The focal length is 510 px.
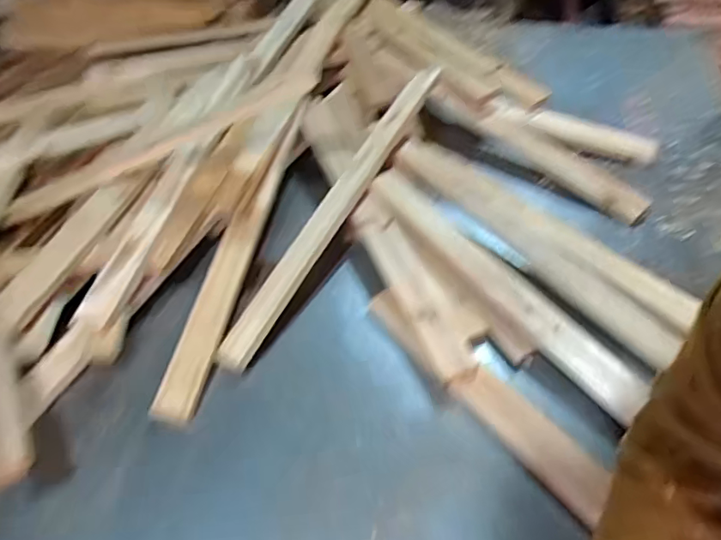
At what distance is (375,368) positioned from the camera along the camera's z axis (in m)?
0.552

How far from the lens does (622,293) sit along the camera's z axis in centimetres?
57.3

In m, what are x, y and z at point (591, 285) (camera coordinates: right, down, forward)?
(0.261, 0.018, 0.579)

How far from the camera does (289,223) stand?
31.10 inches

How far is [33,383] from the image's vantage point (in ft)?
1.718

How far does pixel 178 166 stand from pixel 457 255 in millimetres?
387

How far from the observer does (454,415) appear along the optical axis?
50.1cm

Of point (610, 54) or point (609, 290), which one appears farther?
point (610, 54)

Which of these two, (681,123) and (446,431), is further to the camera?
(681,123)

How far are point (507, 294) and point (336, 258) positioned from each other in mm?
228

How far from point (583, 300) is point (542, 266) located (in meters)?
0.058

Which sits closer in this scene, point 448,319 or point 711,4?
point 448,319

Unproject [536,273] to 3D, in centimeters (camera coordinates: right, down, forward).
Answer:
(20.4, 0.3, 59.1)

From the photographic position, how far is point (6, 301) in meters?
0.545

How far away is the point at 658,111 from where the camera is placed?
32.94 inches

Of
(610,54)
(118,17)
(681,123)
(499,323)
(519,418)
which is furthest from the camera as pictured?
(118,17)

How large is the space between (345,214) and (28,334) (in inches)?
14.79

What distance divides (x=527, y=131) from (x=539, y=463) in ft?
1.686

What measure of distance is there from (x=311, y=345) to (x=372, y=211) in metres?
0.187

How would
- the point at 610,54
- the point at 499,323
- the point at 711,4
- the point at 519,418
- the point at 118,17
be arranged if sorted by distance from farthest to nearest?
the point at 711,4
the point at 118,17
the point at 610,54
the point at 499,323
the point at 519,418

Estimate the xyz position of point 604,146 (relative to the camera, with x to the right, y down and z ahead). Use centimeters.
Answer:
(36.9, -18.7, 77.4)

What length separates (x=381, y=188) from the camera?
2.162ft

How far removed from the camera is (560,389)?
50.8cm
